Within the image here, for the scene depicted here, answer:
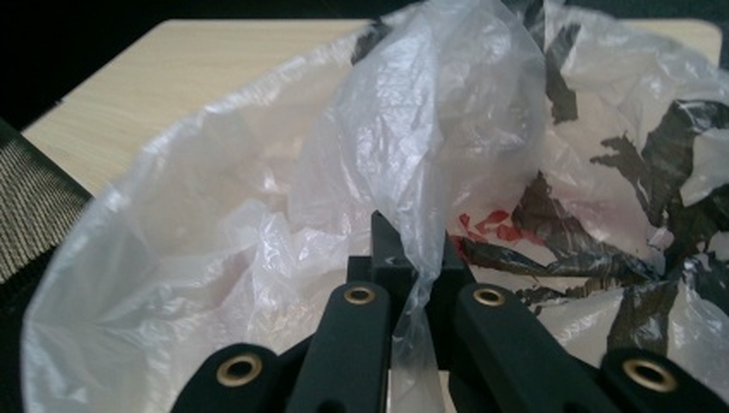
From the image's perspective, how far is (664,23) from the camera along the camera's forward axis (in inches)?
12.91

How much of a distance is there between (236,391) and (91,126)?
23.75 inches

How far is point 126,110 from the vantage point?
51.3 centimetres

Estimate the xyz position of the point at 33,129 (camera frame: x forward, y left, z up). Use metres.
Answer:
(0.564, 0.503, 0.116)

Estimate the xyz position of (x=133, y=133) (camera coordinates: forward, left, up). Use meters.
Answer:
(0.471, 0.293, 0.092)

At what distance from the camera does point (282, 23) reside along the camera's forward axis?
21.08 inches

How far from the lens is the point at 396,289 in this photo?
0.078m

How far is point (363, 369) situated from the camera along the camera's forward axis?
5.3 cm

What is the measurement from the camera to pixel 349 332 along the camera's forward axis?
0.199 ft

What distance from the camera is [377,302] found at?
68mm

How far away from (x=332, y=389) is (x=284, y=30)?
55.4 cm

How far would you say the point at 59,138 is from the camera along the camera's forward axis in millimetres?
522

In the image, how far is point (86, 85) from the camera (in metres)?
0.614

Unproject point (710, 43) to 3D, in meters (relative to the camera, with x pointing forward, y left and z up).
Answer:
(0.299, -0.279, 0.130)

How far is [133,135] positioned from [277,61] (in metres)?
0.204
